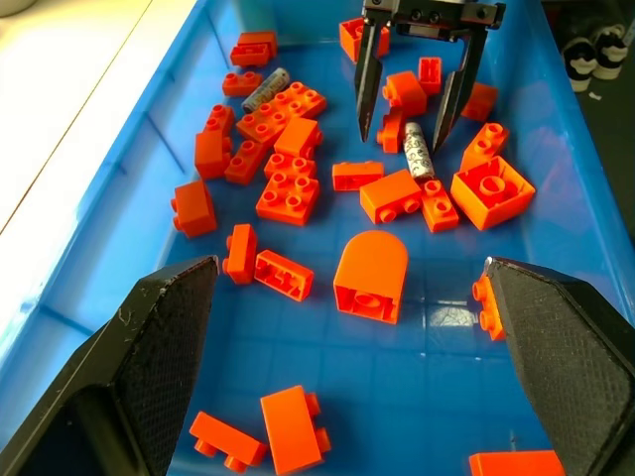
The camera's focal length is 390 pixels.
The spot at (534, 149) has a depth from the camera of 8.2in.
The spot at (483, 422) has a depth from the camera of 6.5in.
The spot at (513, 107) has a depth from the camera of 9.5in.
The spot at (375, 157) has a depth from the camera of 10.0in.
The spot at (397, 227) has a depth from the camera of 8.8in.
